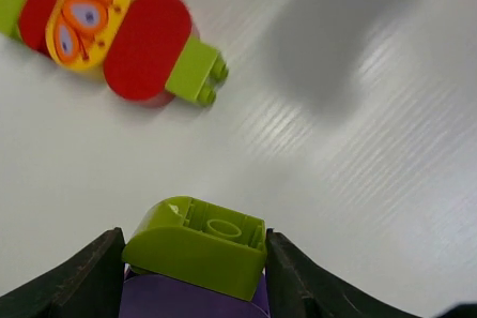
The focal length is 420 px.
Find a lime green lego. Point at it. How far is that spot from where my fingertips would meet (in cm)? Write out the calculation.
Where the fingertips would meet: at (194, 241), depth ≈ 14.9 cm
Lime green lego: at (197, 244), depth ≈ 13.6 cm
Ahead = object depth - fingertip depth = 13.6 - 14.9 = -1.3 cm
Right of the fingertips ≈ 0.1 cm
Down from the fingertips ≈ 0.0 cm
Distance = √(ahead² + right² + down²) = √((-1.3)² + 0.1² + 0.0²) = 1.3 cm
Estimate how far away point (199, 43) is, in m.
0.23
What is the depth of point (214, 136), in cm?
25.8
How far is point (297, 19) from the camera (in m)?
0.25
